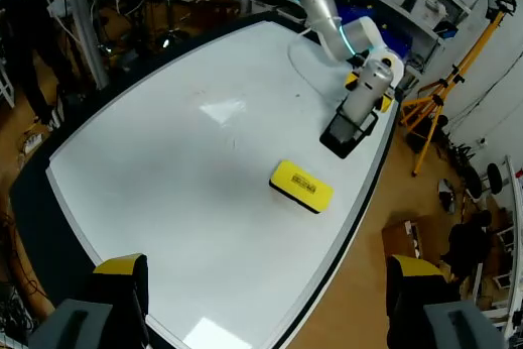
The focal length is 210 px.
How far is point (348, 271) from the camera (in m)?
1.075
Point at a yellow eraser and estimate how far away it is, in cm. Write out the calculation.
Position in the image: (289, 180)
Edge pixels: (275, 170), (328, 203)
Size in pixels = sqrt((328 - 275)^2 + (203 - 170)^2) = 62 px
Actual size: about 11.0 cm
Depth = focal length * actual size / size in pixels = 210 * 11.0 / 62 = 37.3 cm
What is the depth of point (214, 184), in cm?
36.1
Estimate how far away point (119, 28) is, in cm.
179.5
